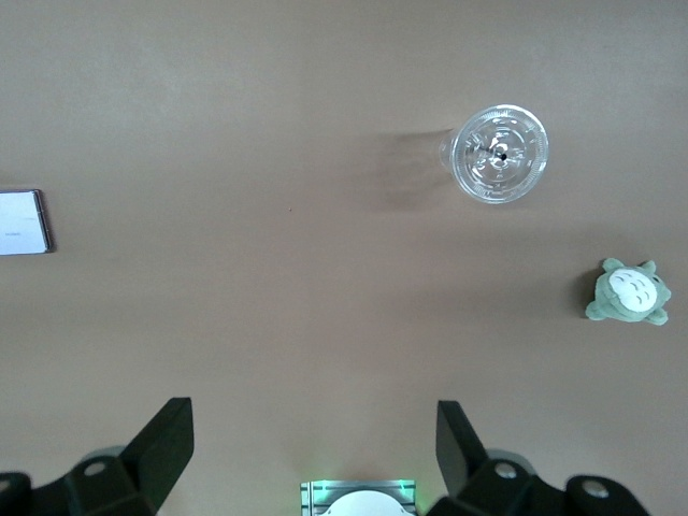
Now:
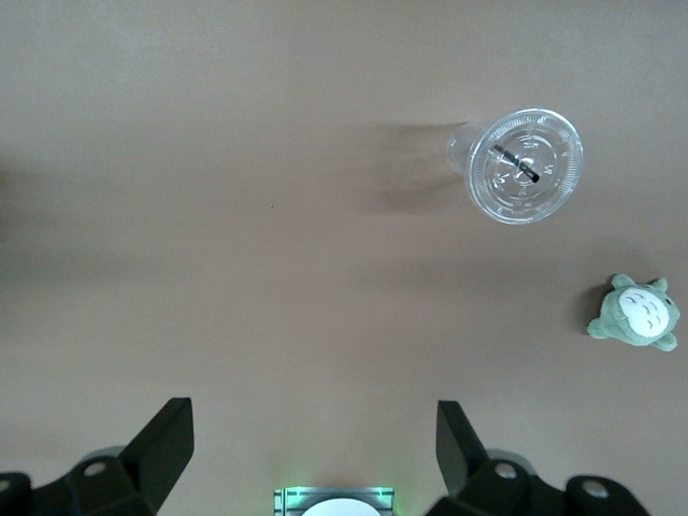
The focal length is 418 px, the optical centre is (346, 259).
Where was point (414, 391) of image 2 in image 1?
[427, 380]
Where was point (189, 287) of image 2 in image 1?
[220, 286]
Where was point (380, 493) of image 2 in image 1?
[402, 487]
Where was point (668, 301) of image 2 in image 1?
[655, 279]
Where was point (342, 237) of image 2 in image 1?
[352, 234]
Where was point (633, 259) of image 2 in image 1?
[621, 244]
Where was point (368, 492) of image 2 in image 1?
[390, 486]
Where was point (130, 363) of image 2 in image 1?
[168, 360]
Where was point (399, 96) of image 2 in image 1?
[394, 110]
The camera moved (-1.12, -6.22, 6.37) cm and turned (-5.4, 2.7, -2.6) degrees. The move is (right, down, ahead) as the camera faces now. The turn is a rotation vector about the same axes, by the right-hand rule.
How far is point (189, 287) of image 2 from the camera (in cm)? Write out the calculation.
In image 1: (220, 286)
Lens distortion: small
Without the rotation = (220, 286) rotated by (5.4, -2.7, 2.6) degrees = (198, 240)
Parallax in y = 240 - 287 = -47 px
Pixels from centre = 240 - 259 = -19 px
Depth = (focal length * move down - pixels from centre * move ahead) / parallax = (418 * (-6.22) - (-19) * 6.37) / (-47) = (-2599.96 - (-121.03)) / (-47) = -2478.93 / (-47) = 52.7 cm
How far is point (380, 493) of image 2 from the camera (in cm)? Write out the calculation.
In image 1: (402, 487)
Lens distortion: small
Without the rotation = (402, 487) rotated by (5.4, -2.7, 2.6) degrees = (371, 439)
Parallax in y = 439 - 493 = -54 px
Pixels from centre = 439 - 259 = 180 px
Depth = (focal length * move down - pixels from centre * move ahead) / parallax = (418 * (-6.22) - 180 * 6.37) / (-54) = (-2599.96 - 1146.6) / (-54) = -3746.56 / (-54) = 69.4 cm
